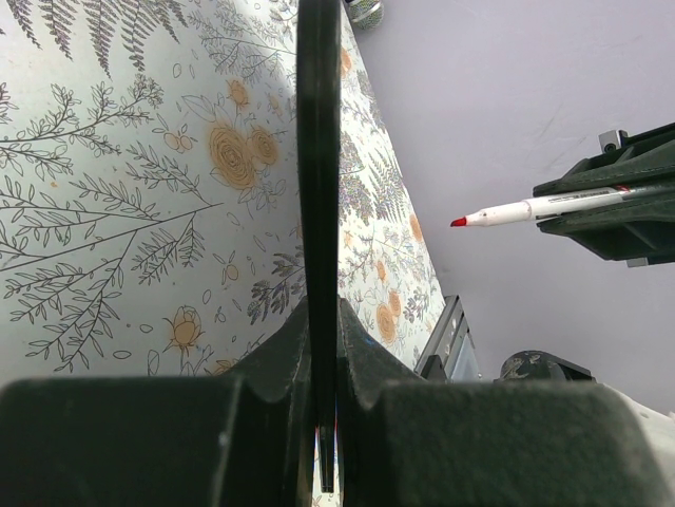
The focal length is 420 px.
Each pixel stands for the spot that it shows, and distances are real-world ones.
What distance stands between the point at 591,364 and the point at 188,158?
0.632 meters

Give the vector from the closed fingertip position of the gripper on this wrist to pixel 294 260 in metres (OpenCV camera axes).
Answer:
(-0.023, -0.016, 0.140)

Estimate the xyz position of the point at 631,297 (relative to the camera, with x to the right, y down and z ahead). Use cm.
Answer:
(41.3, 5.5, 55.9)

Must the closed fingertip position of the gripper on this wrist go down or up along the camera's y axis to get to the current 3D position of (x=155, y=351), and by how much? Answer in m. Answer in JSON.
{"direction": "down", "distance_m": 0.022}

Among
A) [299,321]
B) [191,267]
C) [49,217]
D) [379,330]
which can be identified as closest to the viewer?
[299,321]

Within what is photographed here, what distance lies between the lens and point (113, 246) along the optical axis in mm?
172

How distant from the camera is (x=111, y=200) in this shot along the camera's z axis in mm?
177

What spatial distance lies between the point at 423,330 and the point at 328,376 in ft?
1.379

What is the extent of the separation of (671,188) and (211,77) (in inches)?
10.15

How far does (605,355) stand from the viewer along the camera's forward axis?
590 mm

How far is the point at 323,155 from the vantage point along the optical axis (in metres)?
0.057

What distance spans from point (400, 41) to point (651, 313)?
515 mm

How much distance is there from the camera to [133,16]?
217 mm

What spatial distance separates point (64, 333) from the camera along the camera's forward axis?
14.7 centimetres

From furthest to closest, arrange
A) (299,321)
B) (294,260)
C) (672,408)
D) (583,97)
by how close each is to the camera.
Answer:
1. (672,408)
2. (583,97)
3. (294,260)
4. (299,321)

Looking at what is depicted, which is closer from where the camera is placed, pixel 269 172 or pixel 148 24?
pixel 148 24

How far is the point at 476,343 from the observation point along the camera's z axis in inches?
26.23

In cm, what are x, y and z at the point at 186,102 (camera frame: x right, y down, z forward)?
(-8.2, -8.8, 23.5)

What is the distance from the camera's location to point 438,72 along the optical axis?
1.930 feet

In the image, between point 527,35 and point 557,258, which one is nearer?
point 527,35

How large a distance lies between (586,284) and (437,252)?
21.2 centimetres

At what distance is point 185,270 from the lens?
0.663ft

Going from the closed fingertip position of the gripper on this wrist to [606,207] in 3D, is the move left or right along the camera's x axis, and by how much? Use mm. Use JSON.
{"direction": "right", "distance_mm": 124}

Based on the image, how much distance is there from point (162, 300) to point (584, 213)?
0.192 m

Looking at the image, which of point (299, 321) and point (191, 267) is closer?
point (299, 321)

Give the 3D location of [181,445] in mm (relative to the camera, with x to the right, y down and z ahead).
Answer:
(-11, 14, 31)

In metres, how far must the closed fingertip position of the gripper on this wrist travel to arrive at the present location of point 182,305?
0.082
